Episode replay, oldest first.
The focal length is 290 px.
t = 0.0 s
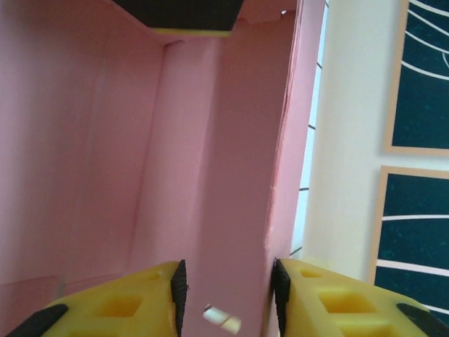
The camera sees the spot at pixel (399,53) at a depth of 445 mm.
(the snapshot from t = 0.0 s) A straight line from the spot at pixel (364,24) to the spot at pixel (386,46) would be 55 mm long.
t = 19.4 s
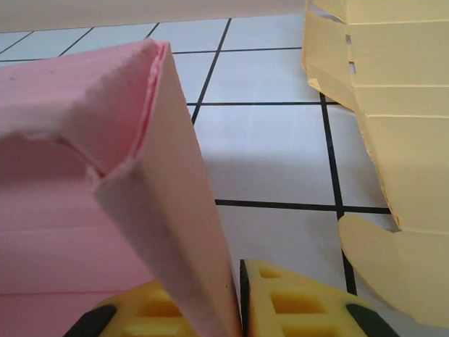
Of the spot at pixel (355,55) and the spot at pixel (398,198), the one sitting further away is the spot at pixel (355,55).
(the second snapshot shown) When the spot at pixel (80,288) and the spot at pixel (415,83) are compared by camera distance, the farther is the spot at pixel (415,83).
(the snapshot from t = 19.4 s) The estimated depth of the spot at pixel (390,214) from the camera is 146 mm.
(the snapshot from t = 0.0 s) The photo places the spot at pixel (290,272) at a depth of 79 mm.
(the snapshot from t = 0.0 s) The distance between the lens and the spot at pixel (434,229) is 416 mm.
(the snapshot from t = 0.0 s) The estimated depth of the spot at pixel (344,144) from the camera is 485 mm.
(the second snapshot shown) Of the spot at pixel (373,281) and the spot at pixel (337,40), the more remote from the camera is the spot at pixel (337,40).
